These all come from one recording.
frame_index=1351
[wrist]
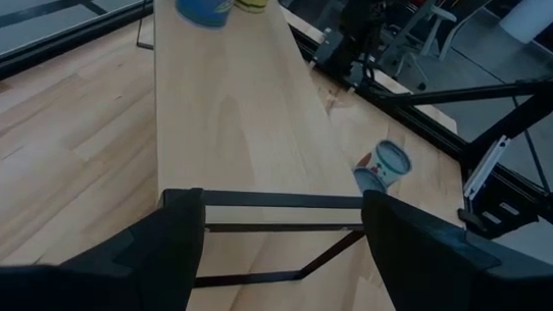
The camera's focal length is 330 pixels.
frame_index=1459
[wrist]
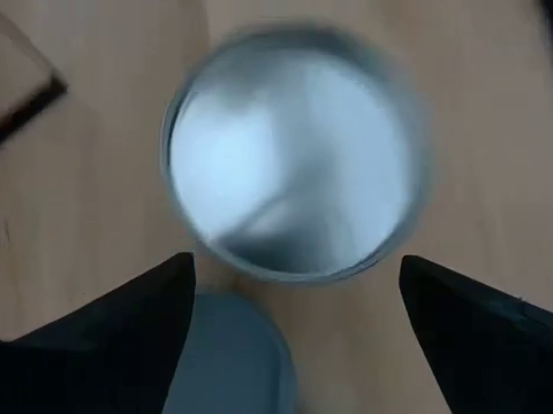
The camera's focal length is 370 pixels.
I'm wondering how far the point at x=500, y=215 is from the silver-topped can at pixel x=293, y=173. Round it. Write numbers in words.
fifteen centimetres
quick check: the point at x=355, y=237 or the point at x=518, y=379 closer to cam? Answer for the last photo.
the point at x=518, y=379
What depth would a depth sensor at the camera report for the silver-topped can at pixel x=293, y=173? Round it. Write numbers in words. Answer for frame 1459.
ten centimetres
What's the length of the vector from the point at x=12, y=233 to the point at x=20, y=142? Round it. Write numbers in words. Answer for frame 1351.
eleven centimetres
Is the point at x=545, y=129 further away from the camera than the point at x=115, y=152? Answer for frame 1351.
yep
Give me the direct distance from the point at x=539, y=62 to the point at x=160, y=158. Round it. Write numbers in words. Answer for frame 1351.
six hundred fourteen centimetres
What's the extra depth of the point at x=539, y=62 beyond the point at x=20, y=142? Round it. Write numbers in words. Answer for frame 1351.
four hundred fifty centimetres
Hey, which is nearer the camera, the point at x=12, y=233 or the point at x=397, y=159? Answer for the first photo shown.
the point at x=12, y=233
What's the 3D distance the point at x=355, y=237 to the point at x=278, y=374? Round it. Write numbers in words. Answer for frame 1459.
ten centimetres
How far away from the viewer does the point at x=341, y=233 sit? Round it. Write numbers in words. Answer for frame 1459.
ten centimetres
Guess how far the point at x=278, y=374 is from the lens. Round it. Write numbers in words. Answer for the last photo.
seventeen centimetres
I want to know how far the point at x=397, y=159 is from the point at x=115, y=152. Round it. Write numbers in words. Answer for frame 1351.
forty-one centimetres
